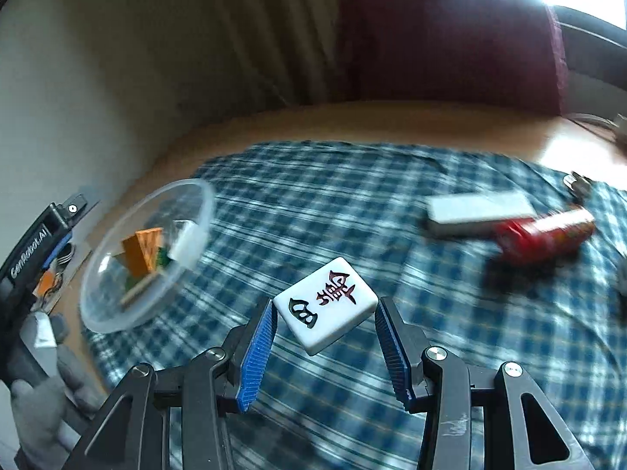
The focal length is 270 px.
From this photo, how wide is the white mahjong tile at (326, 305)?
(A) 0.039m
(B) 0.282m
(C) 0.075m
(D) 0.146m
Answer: (A)
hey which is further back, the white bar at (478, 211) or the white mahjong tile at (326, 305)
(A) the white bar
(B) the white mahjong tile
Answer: (A)
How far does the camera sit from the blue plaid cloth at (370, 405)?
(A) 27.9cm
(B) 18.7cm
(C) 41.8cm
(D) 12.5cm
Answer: (D)
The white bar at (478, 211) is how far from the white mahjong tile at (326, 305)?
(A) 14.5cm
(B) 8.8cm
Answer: (A)
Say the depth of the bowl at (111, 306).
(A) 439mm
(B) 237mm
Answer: (B)
